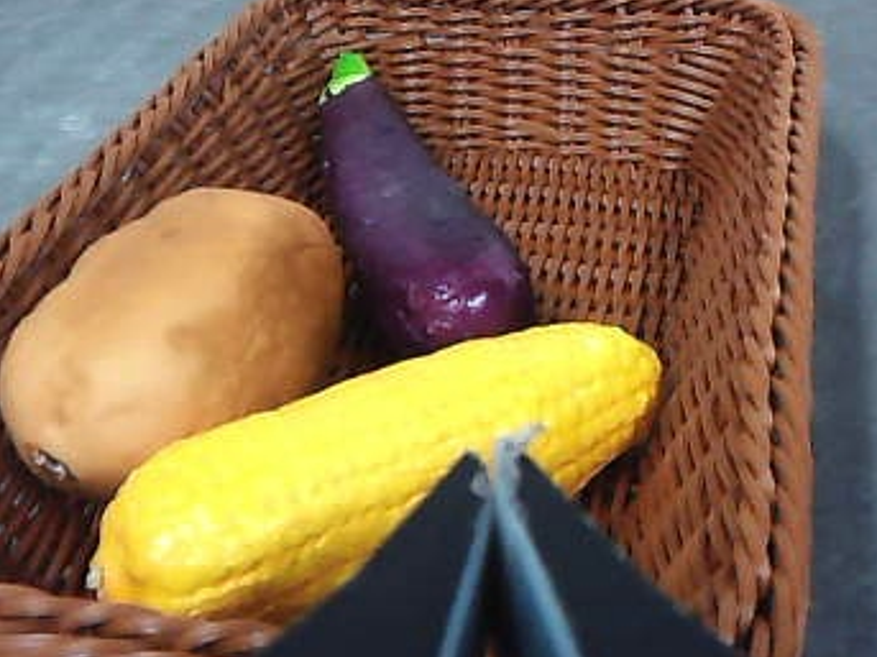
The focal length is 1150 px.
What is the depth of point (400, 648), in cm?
8.5
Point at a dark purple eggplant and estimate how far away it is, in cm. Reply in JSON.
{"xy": [410, 239], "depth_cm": 29.3}
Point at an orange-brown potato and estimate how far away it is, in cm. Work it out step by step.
Pixel: (167, 331)
Opposite edges: (0, 416), (336, 246)
Size in pixels = √((336 − 0)² + (416 − 246)²) = 377 px
Physical size ≈ 8.3 cm
Distance = focal length × physical size ÷ size in pixels = 1150 × 8.3 ÷ 377 = 25.3 cm
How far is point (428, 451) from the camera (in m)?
0.235
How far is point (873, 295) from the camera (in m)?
0.357
